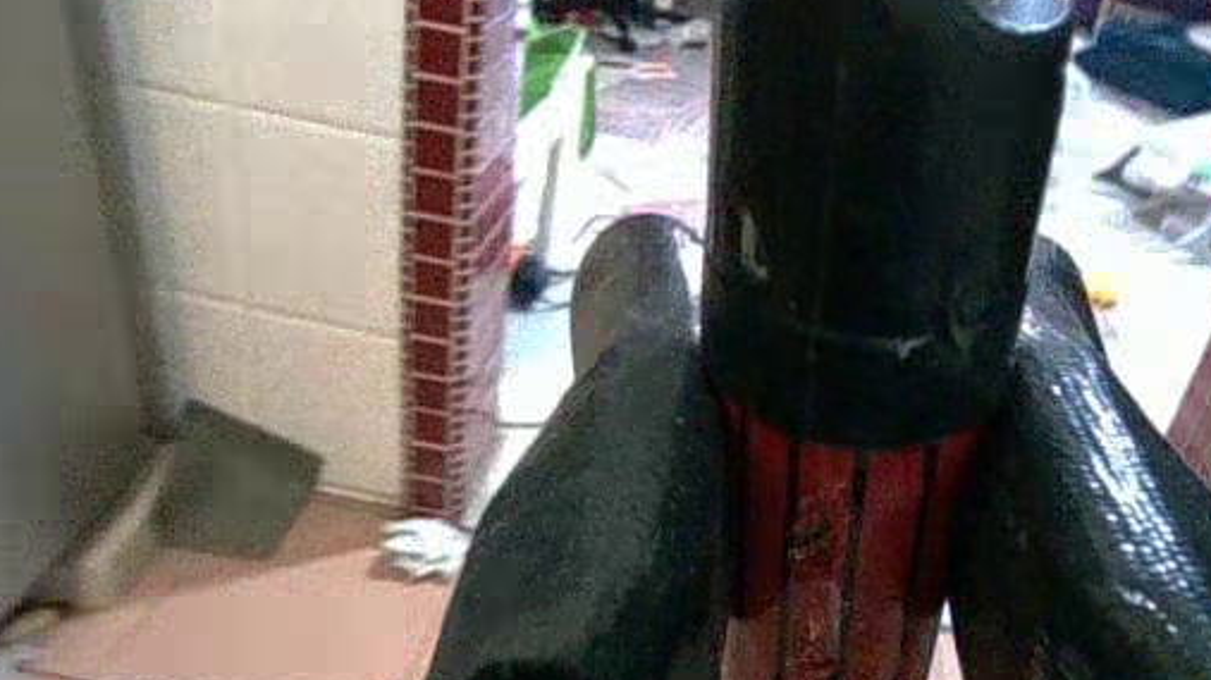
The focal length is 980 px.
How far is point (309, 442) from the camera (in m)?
1.132
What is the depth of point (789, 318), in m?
0.065
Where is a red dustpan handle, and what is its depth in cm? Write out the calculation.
Position in the image: (841, 635)
Edge pixels: (739, 616), (937, 627)
Apparent size = √((937 - 739)² + (627 - 616)²) = 198 px
Actual size ≈ 1.7 cm
Depth = focal length × actual size / apparent size = 980 × 1.7 / 198 = 8.4 cm
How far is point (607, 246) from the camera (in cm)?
10.5
